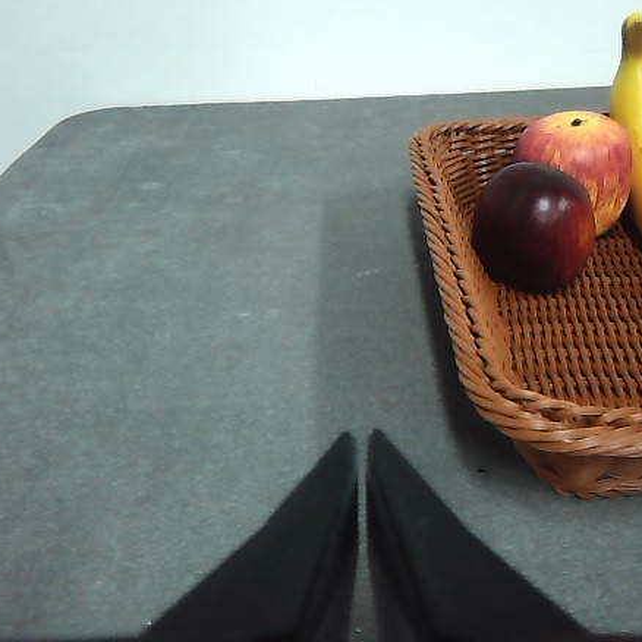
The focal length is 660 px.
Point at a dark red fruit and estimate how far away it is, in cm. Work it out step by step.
Position in the image: (532, 224)
Opposite edges: (515, 286), (554, 169)
Apparent span = sqrt((554 - 515)^2 + (286 - 169)^2) = 123 px
True span ≈ 6.3 cm
Depth = focal length * true span / apparent span = 660 * 6.3 / 123 = 33.8 cm
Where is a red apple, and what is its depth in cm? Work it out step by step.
Position in the image: (588, 144)
Opposite edges: (541, 118), (628, 197)
Apparent span = sqrt((628 - 541)^2 + (197 - 118)^2) = 118 px
True span ≈ 6.7 cm
Depth = focal length * true span / apparent span = 660 * 6.7 / 118 = 37.5 cm
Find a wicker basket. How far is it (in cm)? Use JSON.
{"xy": [623, 389], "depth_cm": 29.3}
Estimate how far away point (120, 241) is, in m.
0.444
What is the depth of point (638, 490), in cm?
24.8
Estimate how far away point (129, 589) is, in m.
0.230
